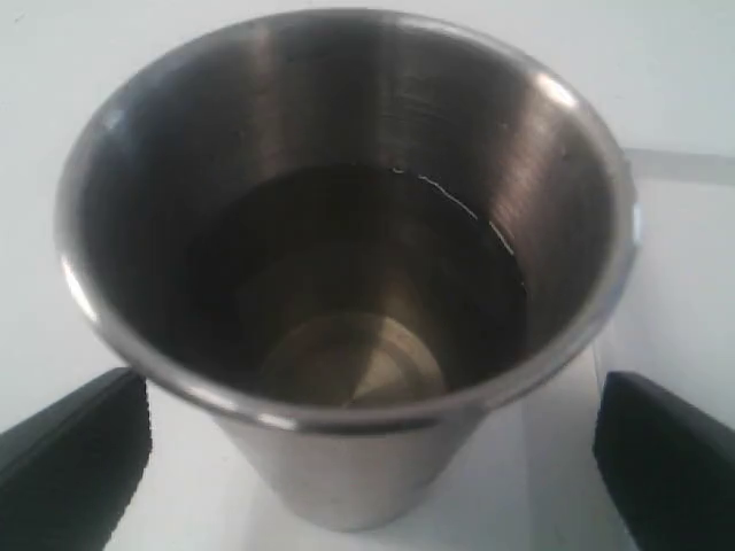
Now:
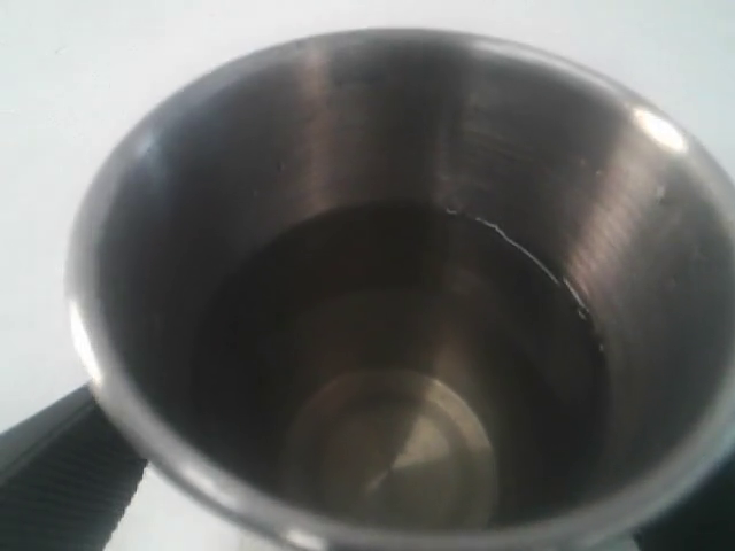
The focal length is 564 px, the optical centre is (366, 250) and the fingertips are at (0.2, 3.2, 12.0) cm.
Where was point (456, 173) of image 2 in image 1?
[397, 137]
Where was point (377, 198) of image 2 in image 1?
[328, 161]
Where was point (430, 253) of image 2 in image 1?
[379, 208]
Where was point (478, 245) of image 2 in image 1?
[418, 199]
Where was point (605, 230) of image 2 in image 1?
[523, 183]
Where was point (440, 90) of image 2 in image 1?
[378, 64]
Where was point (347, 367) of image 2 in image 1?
[312, 315]
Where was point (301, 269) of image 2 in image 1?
[264, 227]
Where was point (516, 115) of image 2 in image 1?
[445, 85]
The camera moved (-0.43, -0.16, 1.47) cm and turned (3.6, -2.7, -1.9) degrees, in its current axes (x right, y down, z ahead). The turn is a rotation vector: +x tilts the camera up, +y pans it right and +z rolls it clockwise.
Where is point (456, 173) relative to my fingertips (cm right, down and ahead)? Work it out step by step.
In image 1: (397, 137)
Lens distortion: small
With the camera's turn undone = (397, 137) rotated by (-3.6, 2.7, 1.9) degrees = (426, 175)
Shift in x = 426 - 456 = -30 px
Pixels from centre = 426 - 366 = 60 px
Depth = (focal length × move right - pixels from centre × move ahead) / shift = (564 × (-0.43) - 60 × 1.47) / (-30) = (-242.52 - 88.2) / (-30) = -330.72 / (-30) = 11.0 cm
Right of the camera = (x - centre x) × depth / focal length = (456 - 366) × 11.0 / 564 = 1.8 cm
Down from the camera = (y - centre y) × depth / focal length = (173 - 250) × 11.0 / 564 = -1.5 cm
From the fingertips = (right, down, depth) - fingertips = (1.8, -1.5, 11.0) - (0.2, 3.2, 12.0) = (1.6, -4.7, -1.0) cm
Would the fingertips close on that exact spot? no
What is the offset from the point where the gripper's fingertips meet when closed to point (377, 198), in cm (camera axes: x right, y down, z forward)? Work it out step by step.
In image 1: (328, 161)
Lens distortion: small
With the camera's turn undone = (328, 161) rotated by (-3.6, 2.7, 1.9) degrees = (357, 196)
Shift in x = 357 - 377 = -20 px
Pixels from centre = 357 - 366 = -9 px
Depth = (focal length × move right - pixels from centre × move ahead) / shift = (564 × (-0.43) - (-9) × 1.47) / (-20) = (-242.52 - (-13.23)) / (-20) = -229.29 / (-20) = 11.5 cm
Right of the camera = (x - centre x) × depth / focal length = (377 - 366) × 11.5 / 564 = 0.2 cm
Down from the camera = (y - centre y) × depth / focal length = (198 - 250) × 11.5 / 564 = -1.1 cm
From the fingertips = (right, down, depth) - fingertips = (0.2, -1.1, 11.5) - (0.2, 3.2, 12.0) = (0.0, -4.3, -0.5) cm
Would the fingertips close on that exact spot? no
